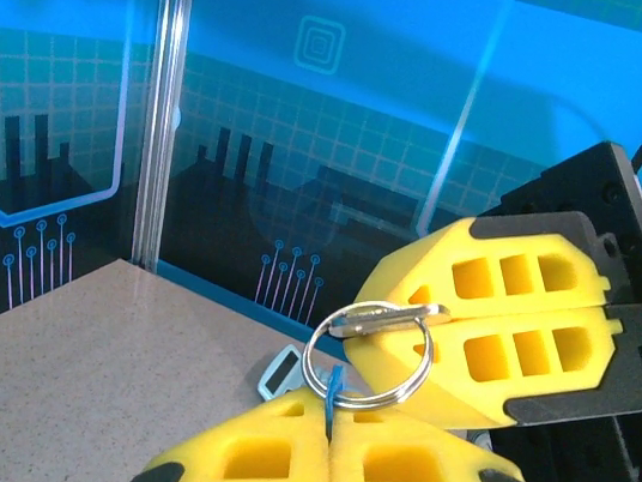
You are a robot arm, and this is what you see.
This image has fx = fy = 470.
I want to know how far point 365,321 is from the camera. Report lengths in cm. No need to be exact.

roughly 10cm

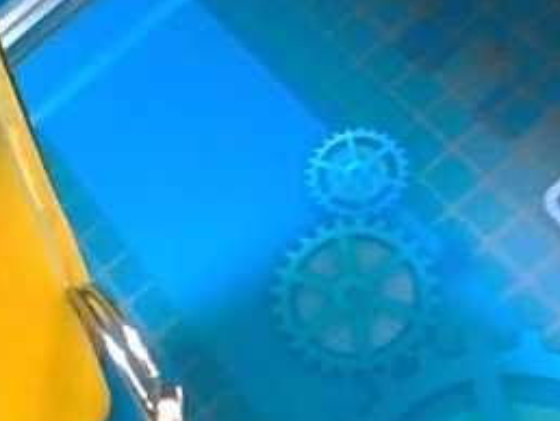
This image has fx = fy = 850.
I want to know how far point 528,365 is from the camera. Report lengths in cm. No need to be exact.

roughly 63cm

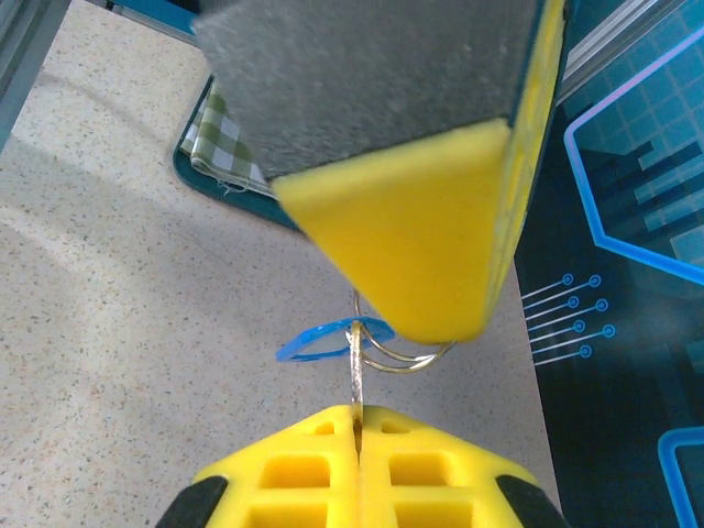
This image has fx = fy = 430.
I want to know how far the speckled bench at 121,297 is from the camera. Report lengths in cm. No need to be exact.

roughly 41cm

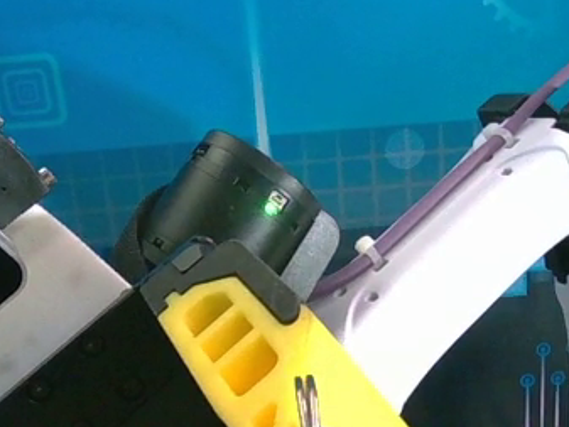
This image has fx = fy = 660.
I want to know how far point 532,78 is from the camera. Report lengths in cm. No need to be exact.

roughly 70cm

